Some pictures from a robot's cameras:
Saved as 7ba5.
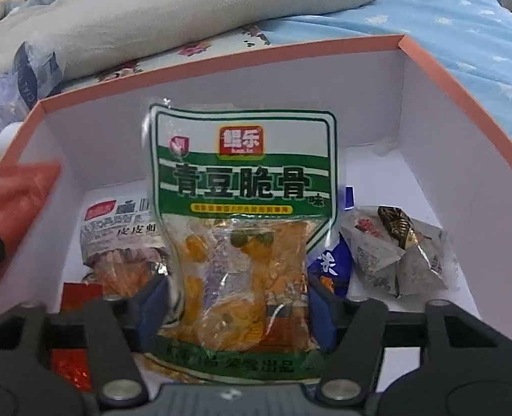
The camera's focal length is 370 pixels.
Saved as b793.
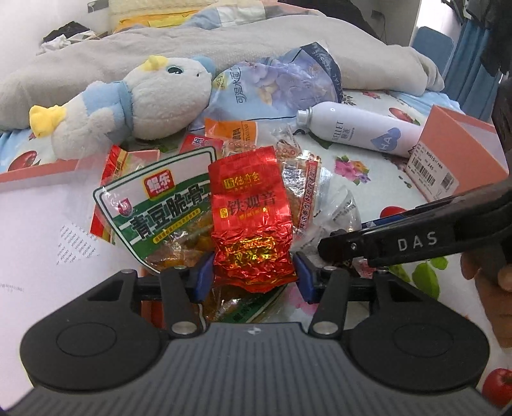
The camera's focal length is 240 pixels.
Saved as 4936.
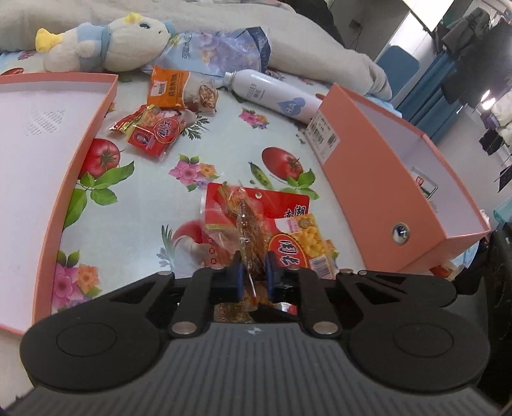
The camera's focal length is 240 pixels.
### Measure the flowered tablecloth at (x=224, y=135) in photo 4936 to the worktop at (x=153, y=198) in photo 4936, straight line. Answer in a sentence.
The direct distance between the flowered tablecloth at (x=224, y=135) in photo 4936 and the worktop at (x=153, y=198) in photo 4936 works out to 15.5 centimeters.

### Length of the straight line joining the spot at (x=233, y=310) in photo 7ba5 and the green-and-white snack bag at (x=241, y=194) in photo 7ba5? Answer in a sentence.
The real-world distance between the spot at (x=233, y=310) in photo 7ba5 and the green-and-white snack bag at (x=241, y=194) in photo 7ba5 is approximately 4.7 centimeters.

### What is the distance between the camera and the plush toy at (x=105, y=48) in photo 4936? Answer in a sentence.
Seen from the camera, the plush toy at (x=105, y=48) in photo 4936 lies at a depth of 26.5 centimeters.

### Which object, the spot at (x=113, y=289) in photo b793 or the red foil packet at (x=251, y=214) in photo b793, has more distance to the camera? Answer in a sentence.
Checking the spot at (x=113, y=289) in photo b793 against the red foil packet at (x=251, y=214) in photo b793, the farther from the camera turns out to be the red foil packet at (x=251, y=214) in photo b793.

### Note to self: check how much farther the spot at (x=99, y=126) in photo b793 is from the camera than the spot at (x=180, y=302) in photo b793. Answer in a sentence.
The spot at (x=99, y=126) in photo b793 is farther from the camera than the spot at (x=180, y=302) in photo b793 by 13.5 centimeters.

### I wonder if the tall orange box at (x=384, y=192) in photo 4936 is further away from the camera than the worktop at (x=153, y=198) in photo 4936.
yes

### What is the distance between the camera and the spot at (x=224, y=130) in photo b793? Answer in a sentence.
The range from the camera to the spot at (x=224, y=130) in photo b793 is 28.4 centimeters.

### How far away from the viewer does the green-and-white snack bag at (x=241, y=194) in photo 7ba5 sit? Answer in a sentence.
Seen from the camera, the green-and-white snack bag at (x=241, y=194) in photo 7ba5 lies at a depth of 15.2 centimeters.

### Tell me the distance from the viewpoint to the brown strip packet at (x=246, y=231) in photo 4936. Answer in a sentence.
The distance between the camera and the brown strip packet at (x=246, y=231) in photo 4936 comes out to 15.7 centimeters.

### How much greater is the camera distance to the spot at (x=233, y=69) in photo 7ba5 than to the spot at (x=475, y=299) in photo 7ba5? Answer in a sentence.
Relative to the camera, the spot at (x=233, y=69) in photo 7ba5 is deeper than the spot at (x=475, y=299) in photo 7ba5 by 6.0 centimeters.

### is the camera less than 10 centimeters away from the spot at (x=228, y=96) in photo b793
no

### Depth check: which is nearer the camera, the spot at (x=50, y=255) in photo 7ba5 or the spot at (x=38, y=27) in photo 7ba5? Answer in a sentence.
Of the spot at (x=50, y=255) in photo 7ba5 and the spot at (x=38, y=27) in photo 7ba5, the camera is closer to the spot at (x=50, y=255) in photo 7ba5.

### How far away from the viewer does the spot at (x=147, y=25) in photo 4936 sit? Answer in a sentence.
From where the picture was taken, the spot at (x=147, y=25) in photo 4936 is about 29.1 centimeters away.

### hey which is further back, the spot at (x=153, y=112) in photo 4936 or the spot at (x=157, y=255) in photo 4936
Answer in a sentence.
Of the two, the spot at (x=153, y=112) in photo 4936 and the spot at (x=157, y=255) in photo 4936, the farther is the spot at (x=153, y=112) in photo 4936.

